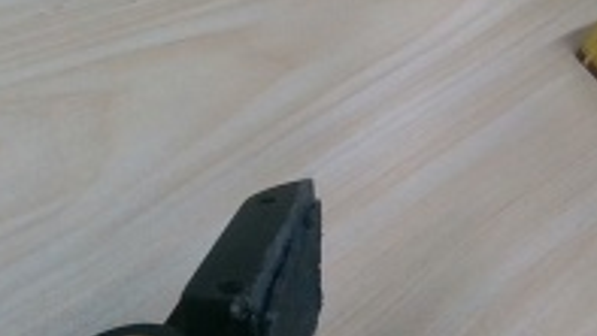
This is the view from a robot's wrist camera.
The estimated depth of the spot at pixel (98, 168) from the camera is 0.17 meters.
In this image, the depth of the spot at pixel (392, 225) is roughly 0.18 meters.
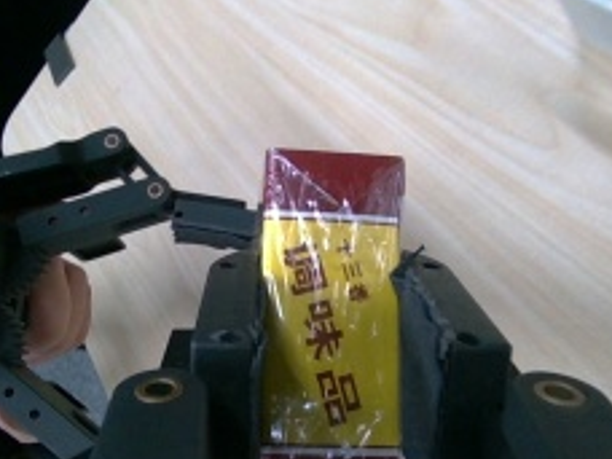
The estimated depth of the spot at pixel (267, 347) from the camera is 0.09 meters.
In this image, the depth of the spot at pixel (430, 412) is roughly 0.08 meters.
